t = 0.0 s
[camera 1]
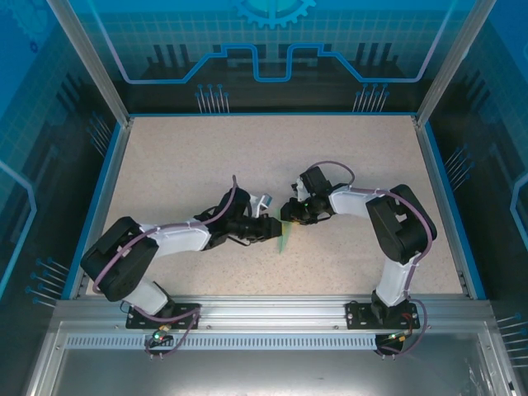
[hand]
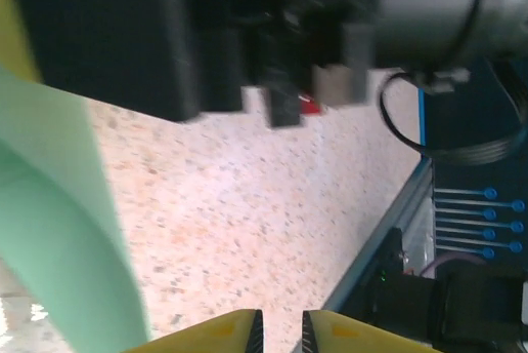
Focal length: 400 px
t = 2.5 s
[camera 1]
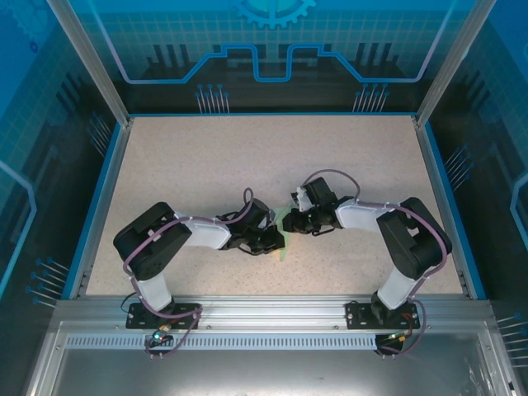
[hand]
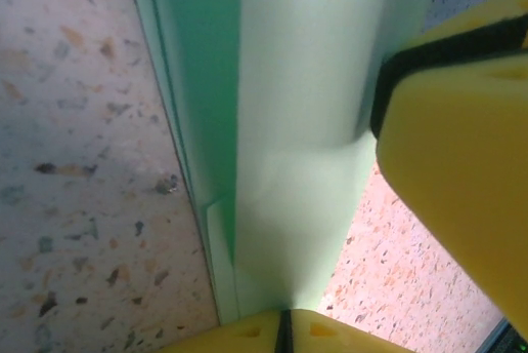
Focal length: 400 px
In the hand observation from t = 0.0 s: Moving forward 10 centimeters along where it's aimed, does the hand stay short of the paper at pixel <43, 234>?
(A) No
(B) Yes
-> A
